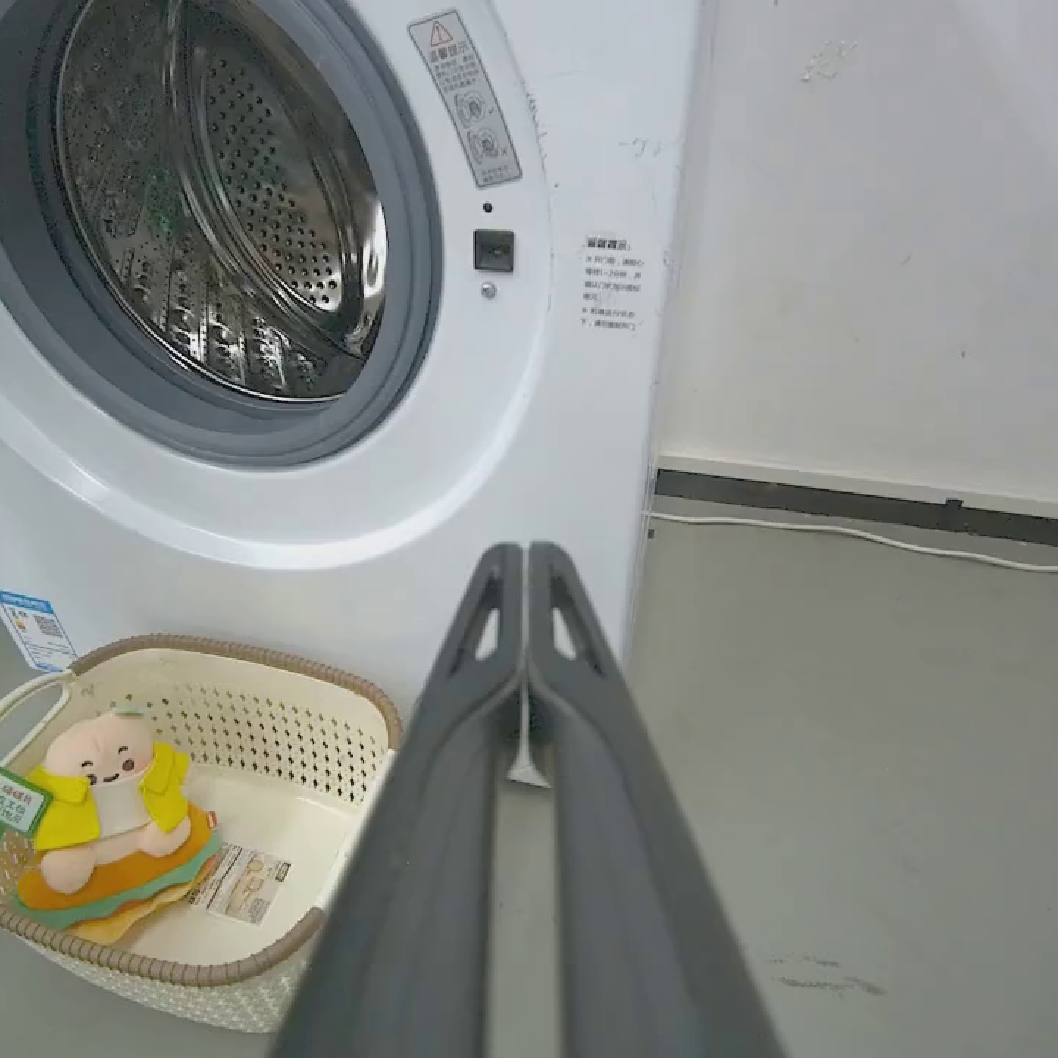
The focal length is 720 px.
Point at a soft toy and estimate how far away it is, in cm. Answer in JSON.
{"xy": [122, 835], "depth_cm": 52.4}
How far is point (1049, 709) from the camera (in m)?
0.721
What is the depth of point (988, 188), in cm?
73.8
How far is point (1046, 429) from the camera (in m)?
0.854
